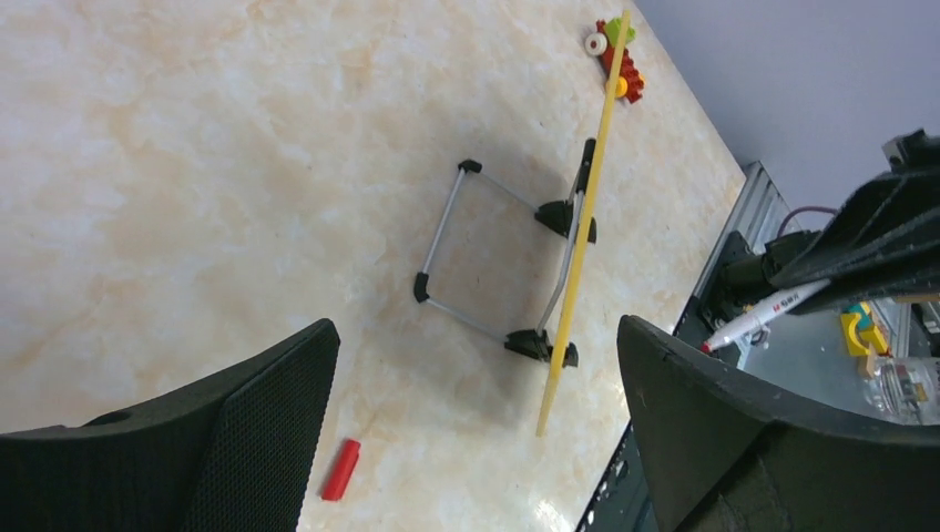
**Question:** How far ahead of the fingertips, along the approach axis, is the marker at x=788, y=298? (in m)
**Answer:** 0.07

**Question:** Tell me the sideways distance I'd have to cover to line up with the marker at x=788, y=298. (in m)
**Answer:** 0.16 right

